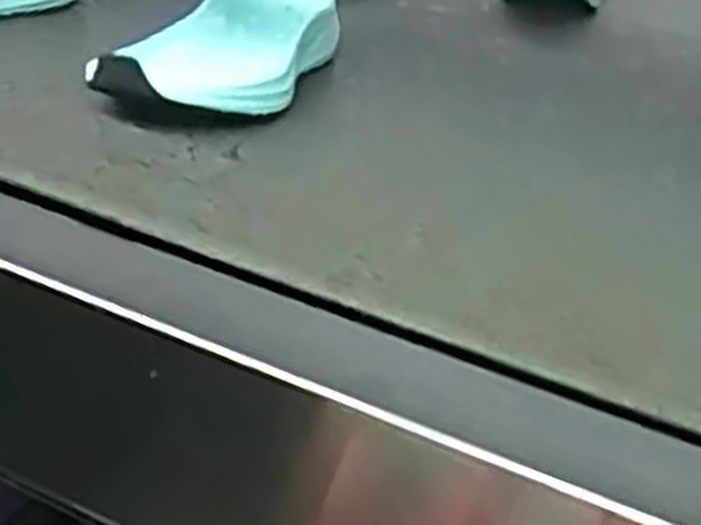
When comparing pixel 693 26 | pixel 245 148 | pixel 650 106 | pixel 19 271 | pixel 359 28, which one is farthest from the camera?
pixel 693 26

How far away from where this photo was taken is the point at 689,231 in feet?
1.490

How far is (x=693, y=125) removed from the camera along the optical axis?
0.572 meters

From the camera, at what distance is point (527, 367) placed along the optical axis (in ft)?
1.134

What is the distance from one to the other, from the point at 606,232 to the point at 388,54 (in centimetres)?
23.7

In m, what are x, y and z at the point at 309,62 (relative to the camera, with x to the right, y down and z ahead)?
(-0.022, -0.108, 0.574)

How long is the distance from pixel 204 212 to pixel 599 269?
0.158 m

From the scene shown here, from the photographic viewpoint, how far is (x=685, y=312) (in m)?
0.394

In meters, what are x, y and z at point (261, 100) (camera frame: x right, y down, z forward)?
(-0.042, -0.077, 0.505)

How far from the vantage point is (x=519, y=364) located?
34.7cm

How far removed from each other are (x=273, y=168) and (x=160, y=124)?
0.067 m

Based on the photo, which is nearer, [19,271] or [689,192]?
[19,271]

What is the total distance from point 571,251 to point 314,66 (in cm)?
21.5

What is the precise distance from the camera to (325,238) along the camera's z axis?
41.6 centimetres

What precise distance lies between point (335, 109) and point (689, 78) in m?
0.241

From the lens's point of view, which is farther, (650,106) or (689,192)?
(650,106)

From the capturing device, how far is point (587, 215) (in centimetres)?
45.4

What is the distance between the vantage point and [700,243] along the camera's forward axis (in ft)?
1.459

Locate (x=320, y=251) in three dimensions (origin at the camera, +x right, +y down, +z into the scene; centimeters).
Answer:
(-1.2, -0.4, 40.8)

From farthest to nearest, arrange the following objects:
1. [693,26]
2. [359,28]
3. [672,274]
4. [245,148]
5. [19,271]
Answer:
1. [693,26]
2. [359,28]
3. [245,148]
4. [672,274]
5. [19,271]

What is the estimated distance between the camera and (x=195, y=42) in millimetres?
555

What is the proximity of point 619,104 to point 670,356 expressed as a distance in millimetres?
258

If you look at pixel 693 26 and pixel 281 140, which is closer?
pixel 281 140
